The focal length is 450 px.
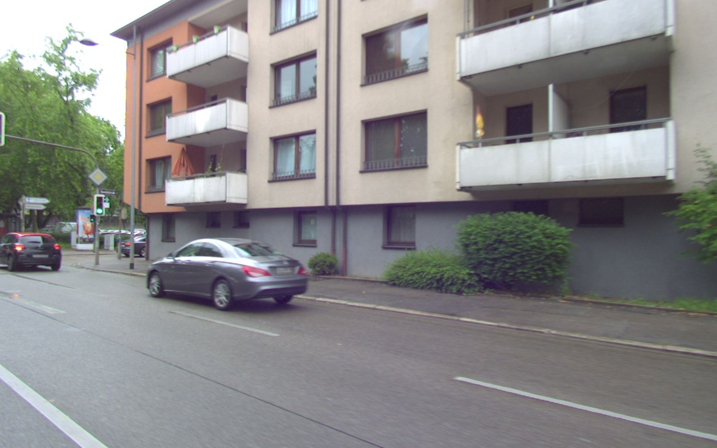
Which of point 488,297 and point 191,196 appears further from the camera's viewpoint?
point 191,196

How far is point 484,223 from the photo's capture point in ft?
36.7

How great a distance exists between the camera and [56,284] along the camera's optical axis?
42.6 ft

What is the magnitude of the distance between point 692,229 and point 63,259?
19799 mm

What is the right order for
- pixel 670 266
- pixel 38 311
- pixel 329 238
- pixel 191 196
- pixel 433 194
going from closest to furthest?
pixel 38 311, pixel 670 266, pixel 433 194, pixel 329 238, pixel 191 196

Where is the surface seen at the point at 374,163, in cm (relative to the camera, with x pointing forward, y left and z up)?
(1444, -48, 190)

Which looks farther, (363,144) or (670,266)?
(363,144)

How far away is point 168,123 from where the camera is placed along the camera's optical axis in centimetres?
1920

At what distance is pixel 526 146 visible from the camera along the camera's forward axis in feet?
34.5

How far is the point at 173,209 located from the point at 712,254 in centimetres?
1936

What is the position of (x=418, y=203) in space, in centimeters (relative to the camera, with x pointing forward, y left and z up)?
(1325, -174, 60)

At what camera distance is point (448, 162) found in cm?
1267

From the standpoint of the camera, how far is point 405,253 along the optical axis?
45.5ft

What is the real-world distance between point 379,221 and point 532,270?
5.37m

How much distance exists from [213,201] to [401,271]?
865 cm

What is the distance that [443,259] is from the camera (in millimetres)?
11943

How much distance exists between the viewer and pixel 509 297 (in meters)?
10.4

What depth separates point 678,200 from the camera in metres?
10.0

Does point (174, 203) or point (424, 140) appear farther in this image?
point (174, 203)

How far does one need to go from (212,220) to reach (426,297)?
477 inches

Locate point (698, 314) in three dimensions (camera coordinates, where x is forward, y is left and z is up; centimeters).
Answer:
(855, -619, -160)

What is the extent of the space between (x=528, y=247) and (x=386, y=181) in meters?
5.01

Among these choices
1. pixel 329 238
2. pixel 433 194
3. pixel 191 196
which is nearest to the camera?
pixel 433 194
